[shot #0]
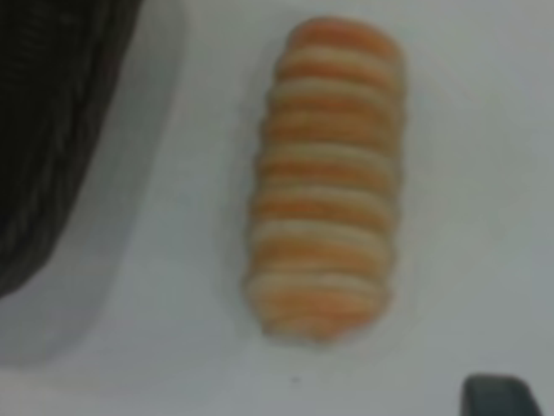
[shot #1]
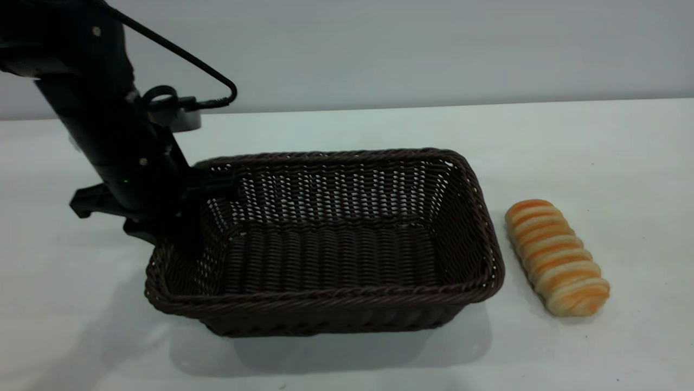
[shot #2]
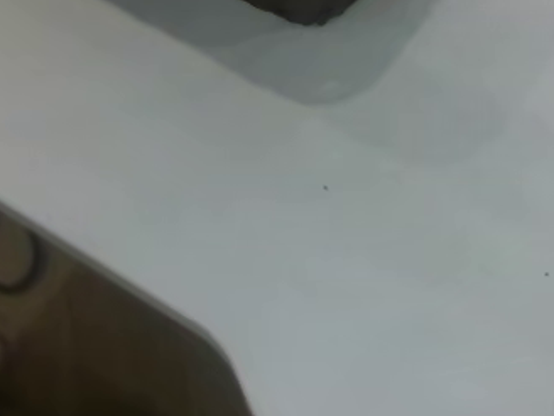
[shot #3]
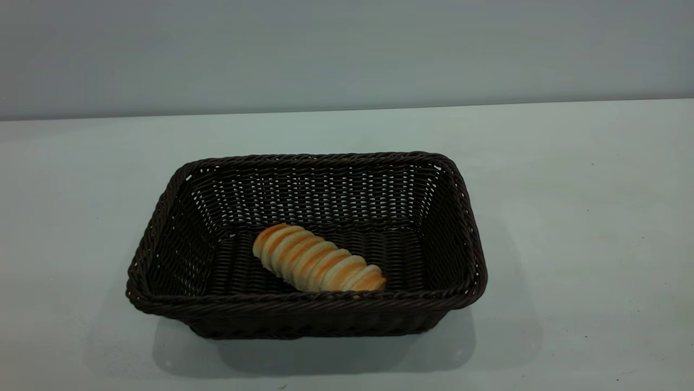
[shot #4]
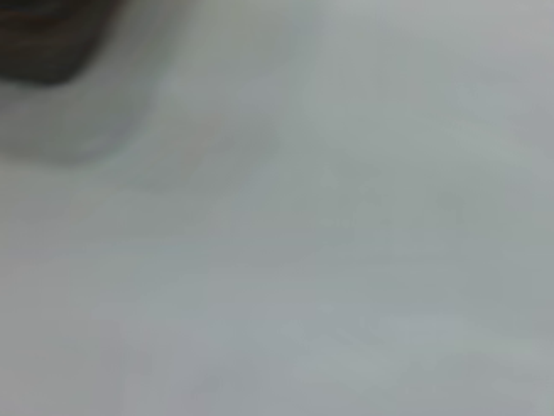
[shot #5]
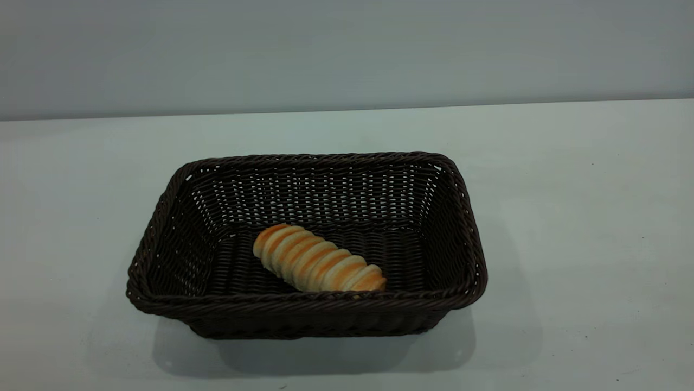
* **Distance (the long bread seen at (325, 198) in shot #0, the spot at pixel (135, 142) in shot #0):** 99 mm
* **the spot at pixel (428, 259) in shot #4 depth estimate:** 447 mm
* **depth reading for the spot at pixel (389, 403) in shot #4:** 420 mm
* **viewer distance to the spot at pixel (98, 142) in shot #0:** 463 mm
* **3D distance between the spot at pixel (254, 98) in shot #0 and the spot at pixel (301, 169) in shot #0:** 67 mm
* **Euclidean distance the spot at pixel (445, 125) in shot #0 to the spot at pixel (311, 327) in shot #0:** 125 mm
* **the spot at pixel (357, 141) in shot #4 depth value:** 472 mm
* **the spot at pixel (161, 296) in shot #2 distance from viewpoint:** 443 mm
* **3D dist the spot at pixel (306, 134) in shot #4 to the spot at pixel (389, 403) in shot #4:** 130 mm
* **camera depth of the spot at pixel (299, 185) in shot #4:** 463 mm
